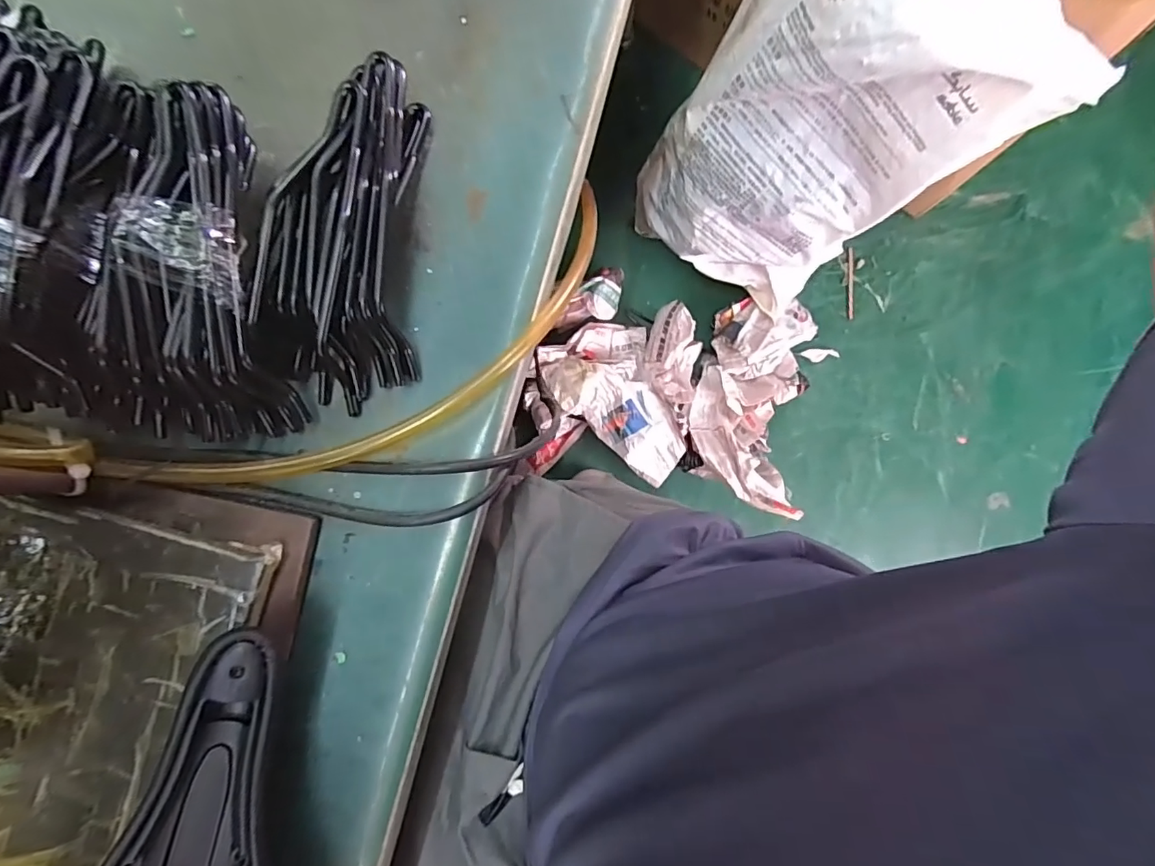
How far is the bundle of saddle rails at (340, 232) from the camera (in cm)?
33.8
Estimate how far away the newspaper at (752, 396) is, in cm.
101.2
